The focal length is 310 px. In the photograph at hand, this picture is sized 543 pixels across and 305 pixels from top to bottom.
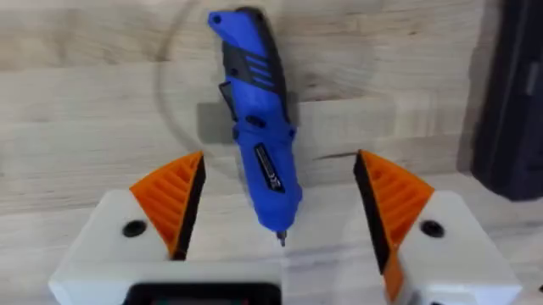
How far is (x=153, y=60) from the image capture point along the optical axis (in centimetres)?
27.5

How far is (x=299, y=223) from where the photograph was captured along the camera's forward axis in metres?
0.345

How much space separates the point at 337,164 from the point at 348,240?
98 millimetres

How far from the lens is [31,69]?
0.876 ft

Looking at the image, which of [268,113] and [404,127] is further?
[404,127]

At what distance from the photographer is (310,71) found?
0.961 ft

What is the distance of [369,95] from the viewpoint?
1.005 feet

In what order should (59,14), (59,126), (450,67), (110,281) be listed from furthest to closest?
(450,67) → (59,126) → (59,14) → (110,281)

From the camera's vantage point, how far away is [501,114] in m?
0.293

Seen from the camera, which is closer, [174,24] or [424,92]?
[174,24]

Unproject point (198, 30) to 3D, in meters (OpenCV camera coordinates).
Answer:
(-0.067, -0.103, 0.271)

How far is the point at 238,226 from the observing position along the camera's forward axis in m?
0.338

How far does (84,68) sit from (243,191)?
0.185m

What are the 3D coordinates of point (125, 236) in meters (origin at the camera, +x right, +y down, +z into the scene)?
(-0.066, 0.039, 0.136)

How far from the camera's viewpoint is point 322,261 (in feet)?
1.202

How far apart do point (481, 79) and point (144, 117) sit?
0.334 meters

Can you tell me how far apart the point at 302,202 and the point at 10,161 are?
0.285m

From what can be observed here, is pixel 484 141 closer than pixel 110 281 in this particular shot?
No

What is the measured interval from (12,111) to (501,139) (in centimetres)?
45.0

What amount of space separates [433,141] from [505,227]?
0.162 metres

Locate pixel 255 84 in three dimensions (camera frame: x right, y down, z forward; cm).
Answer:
(-1.6, -5.2, 25.4)

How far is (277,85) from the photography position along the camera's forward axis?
26.0 centimetres

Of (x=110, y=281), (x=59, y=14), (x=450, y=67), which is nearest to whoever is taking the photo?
(x=110, y=281)
